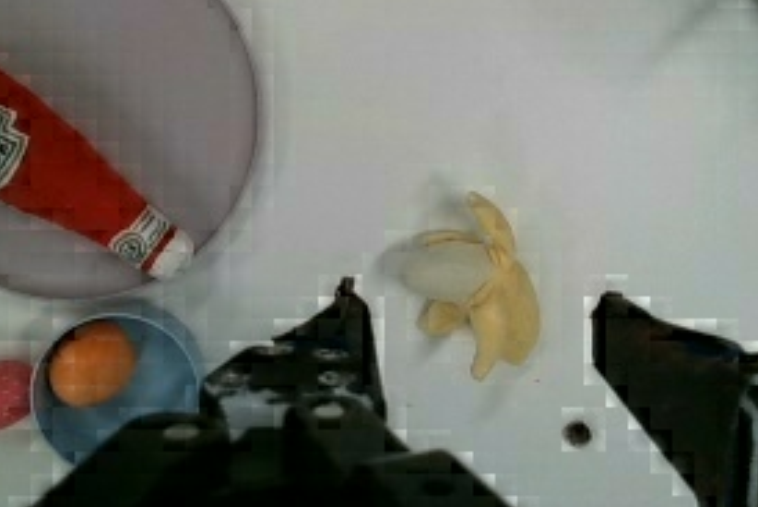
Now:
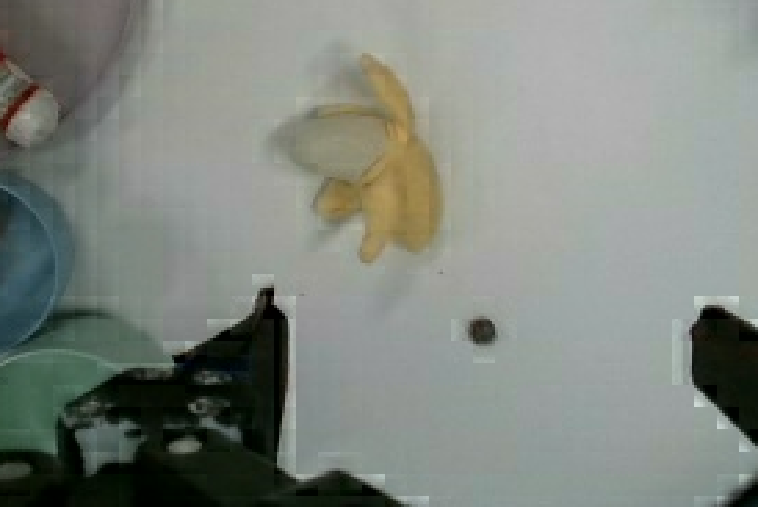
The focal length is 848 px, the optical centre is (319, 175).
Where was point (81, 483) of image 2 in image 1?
on the gripper
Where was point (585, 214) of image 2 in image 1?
[400, 78]
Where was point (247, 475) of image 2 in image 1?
on the gripper
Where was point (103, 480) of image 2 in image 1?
on the gripper
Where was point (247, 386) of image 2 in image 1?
on the gripper
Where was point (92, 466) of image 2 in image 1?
on the gripper
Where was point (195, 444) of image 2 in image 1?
on the gripper
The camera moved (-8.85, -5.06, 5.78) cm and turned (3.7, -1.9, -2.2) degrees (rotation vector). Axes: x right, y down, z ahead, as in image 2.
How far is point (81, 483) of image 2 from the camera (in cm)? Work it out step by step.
Match in image 1: it moves with the camera, so can't triangulate
Depth ≈ 9.9 cm
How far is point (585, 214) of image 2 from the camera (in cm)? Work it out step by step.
Match in image 1: (400, 78)
Lens distortion: small
Corrected for the turn = (400, 78) rotated by (-3.7, 1.9, 2.2) degrees = (431, 137)
Disparity in x = 431 - 585 = -154 px
Pixels from centre = 431 - 319 = 112 px
Depth = (focal length · move right - pixels from centre · move ahead) / disparity = (848 · (-8.85) - 112 · 5.78) / (-154) = (-7504.8 - 647.36) / (-154) = -8152.16 / (-154) = 52.9 cm
